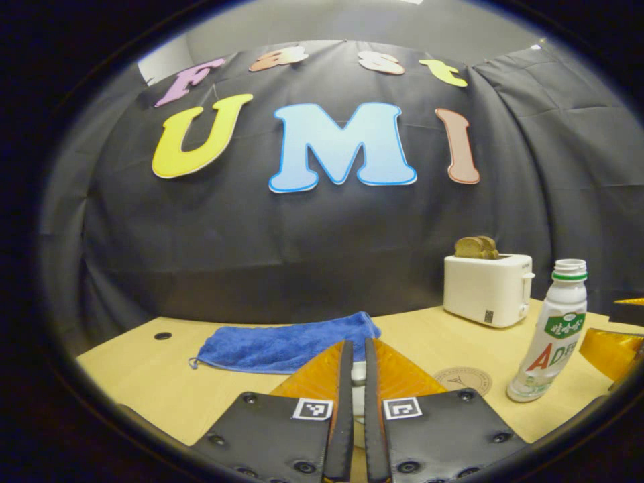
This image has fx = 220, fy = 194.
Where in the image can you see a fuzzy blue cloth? (287, 343)
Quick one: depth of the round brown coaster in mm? Approx. 209mm.
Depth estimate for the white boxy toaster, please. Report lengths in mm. Approx. 367mm.
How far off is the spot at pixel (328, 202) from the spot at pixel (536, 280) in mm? Approx. 748mm.
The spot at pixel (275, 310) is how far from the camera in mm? Approx. 602mm.
